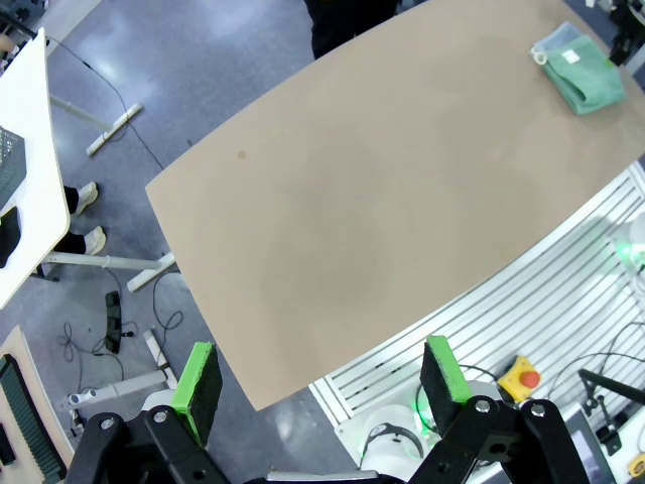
[INFO] far object the mint green towel @ 587,83 vs the spot at 12,195: spot at 12,195
[INFO] 3D dist the spot at 173,24 to the spot at 563,106 (m): 2.378
[INFO] dist the mint green towel @ 587,83 to the spot at 109,139 (m): 2.428
[INFO] the spot at 623,349 z distance from camera (m): 0.674
[INFO] the spot at 563,106 or the spot at 109,139 in front: spot at 563,106
